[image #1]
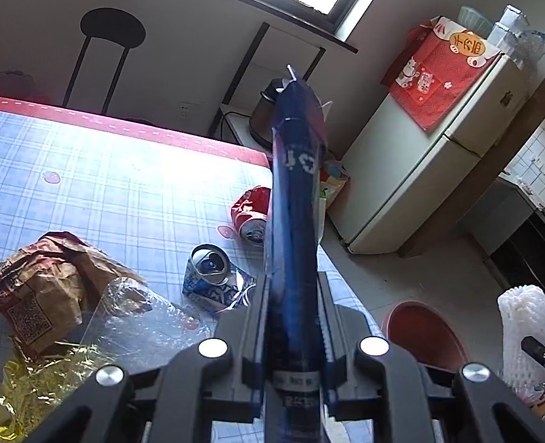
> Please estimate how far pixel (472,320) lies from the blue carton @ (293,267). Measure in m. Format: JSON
{"value_m": 2.50}
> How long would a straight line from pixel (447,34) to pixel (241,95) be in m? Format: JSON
{"value_m": 1.10}
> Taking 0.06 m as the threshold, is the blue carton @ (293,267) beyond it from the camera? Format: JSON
{"value": true}
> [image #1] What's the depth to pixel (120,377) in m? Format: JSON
{"value_m": 0.07}
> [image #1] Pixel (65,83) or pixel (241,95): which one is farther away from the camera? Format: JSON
{"value": "pixel (241,95)"}
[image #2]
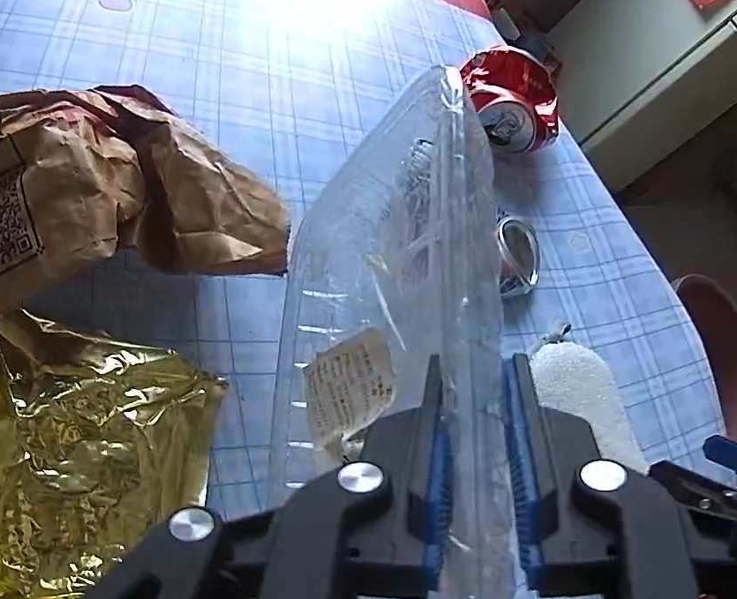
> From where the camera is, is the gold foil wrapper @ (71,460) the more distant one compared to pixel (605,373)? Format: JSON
{"value": false}
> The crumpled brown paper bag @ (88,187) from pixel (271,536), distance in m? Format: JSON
{"value_m": 0.15}
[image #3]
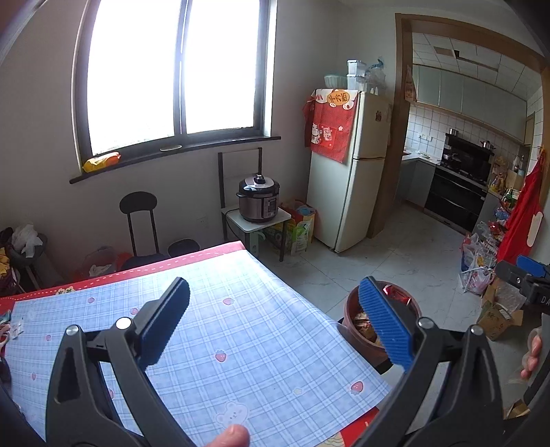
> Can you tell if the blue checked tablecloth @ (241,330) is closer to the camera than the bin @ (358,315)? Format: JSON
{"value": true}
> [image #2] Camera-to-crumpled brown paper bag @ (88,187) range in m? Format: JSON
{"value_m": 0.18}
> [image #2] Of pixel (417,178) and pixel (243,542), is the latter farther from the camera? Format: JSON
{"value": false}
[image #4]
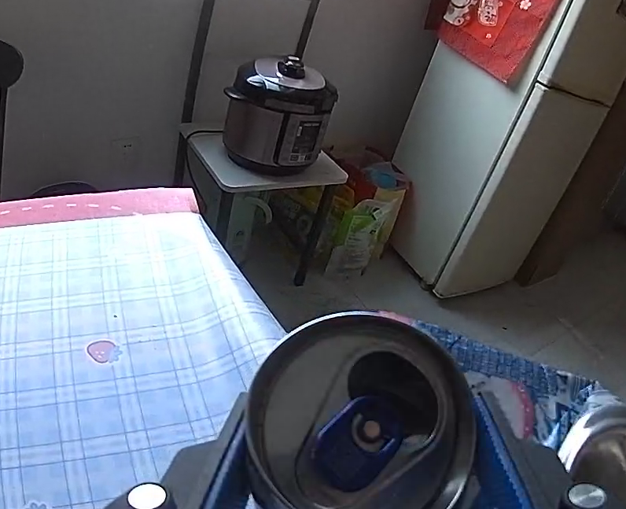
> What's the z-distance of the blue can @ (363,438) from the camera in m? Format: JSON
{"value_m": 0.09}
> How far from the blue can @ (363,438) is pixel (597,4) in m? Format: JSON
{"value_m": 1.45}
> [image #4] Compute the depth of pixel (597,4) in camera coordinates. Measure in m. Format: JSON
{"value_m": 1.06}
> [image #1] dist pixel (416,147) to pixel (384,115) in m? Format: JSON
{"value_m": 0.28}
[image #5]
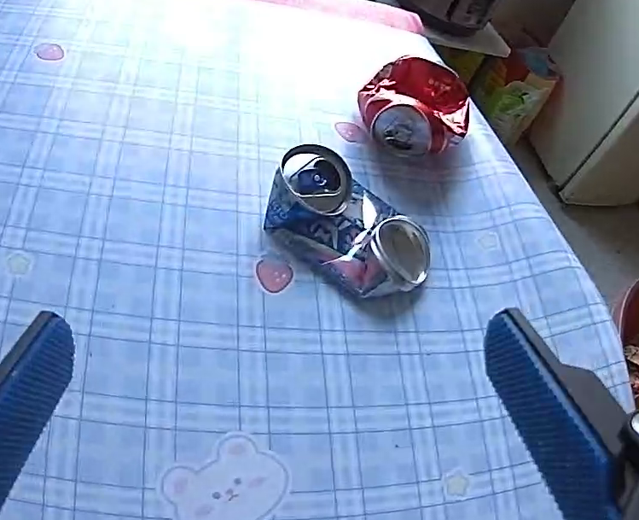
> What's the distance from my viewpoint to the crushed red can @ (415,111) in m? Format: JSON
{"value_m": 0.39}
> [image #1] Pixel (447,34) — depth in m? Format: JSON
{"value_m": 1.32}
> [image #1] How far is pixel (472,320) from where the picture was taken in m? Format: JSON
{"value_m": 2.02}
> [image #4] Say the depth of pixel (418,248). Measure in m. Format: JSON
{"value_m": 1.75}
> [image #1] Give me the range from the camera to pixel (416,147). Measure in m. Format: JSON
{"value_m": 1.51}
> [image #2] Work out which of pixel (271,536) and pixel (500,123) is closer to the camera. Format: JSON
{"value": "pixel (271,536)"}
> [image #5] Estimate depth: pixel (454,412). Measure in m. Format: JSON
{"value_m": 0.32}
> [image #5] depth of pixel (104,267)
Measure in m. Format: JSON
{"value_m": 0.30}
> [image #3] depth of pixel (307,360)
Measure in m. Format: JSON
{"value_m": 0.37}
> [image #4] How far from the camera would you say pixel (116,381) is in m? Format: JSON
{"value_m": 0.36}
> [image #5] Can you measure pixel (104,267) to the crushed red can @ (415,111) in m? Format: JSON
{"value_m": 0.26}
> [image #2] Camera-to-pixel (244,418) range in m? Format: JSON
{"value_m": 0.24}
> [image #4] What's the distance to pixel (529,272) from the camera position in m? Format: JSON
{"value_m": 1.91}
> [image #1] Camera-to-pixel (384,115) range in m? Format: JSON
{"value_m": 1.67}
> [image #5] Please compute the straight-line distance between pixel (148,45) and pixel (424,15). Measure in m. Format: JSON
{"value_m": 0.95}
